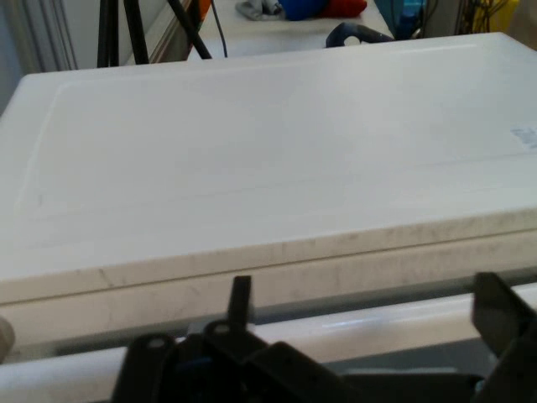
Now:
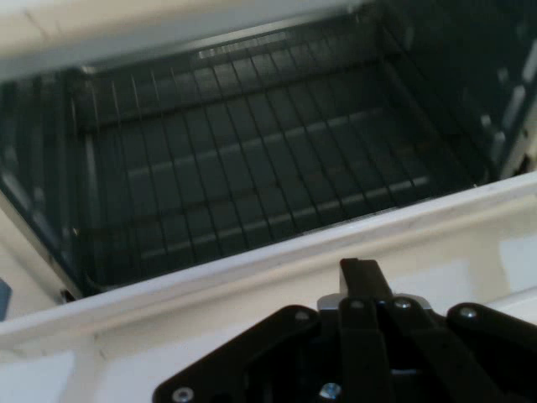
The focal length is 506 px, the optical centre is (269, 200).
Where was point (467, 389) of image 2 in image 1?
on the gripper
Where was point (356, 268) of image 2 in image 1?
on the gripper
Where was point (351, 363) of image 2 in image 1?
on the gripper
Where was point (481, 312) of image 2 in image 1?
on the gripper
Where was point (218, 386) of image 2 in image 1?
on the gripper
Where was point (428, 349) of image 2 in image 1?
on the gripper
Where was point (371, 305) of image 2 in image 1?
on the gripper
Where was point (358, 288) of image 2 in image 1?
on the gripper
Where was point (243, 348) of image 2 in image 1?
on the gripper
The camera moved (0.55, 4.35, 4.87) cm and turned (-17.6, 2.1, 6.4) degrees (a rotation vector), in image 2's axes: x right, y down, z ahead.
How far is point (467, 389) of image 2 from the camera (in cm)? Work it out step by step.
Same point in image 1: it moves with the camera, so can't triangulate
Estimated depth ≈ 9.6 cm
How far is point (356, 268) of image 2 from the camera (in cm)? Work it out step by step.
Same point in image 1: it moves with the camera, so can't triangulate
Estimated depth ≈ 16.6 cm
